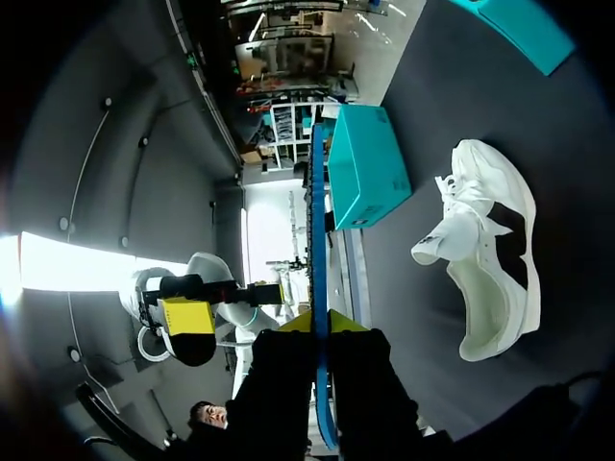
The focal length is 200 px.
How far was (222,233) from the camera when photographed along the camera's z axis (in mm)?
4648

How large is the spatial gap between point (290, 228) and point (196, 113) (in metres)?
3.203

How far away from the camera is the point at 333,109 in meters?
2.959

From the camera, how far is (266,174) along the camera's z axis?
4859 millimetres

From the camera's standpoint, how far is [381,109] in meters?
0.506

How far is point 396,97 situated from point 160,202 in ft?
11.846

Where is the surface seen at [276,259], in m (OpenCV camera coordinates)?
(-1.064, 0.537, 4.539)

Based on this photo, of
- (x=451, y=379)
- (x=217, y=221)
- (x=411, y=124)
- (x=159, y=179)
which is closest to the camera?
(x=451, y=379)

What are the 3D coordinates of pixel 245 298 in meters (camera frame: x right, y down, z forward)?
(-0.088, 0.071, 0.211)

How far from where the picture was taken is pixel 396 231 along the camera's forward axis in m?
0.580

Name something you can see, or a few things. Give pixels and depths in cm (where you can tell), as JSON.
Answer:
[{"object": "shoe", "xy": [489, 260], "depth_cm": 15.1}, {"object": "insole", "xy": [318, 289]}]

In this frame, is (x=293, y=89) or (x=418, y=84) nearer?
(x=418, y=84)

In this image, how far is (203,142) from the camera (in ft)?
10.892

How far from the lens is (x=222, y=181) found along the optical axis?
15.886ft

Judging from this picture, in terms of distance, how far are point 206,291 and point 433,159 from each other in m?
0.458

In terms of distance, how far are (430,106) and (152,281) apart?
556 mm

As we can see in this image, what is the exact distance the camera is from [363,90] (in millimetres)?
2389

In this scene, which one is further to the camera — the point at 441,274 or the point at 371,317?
the point at 371,317
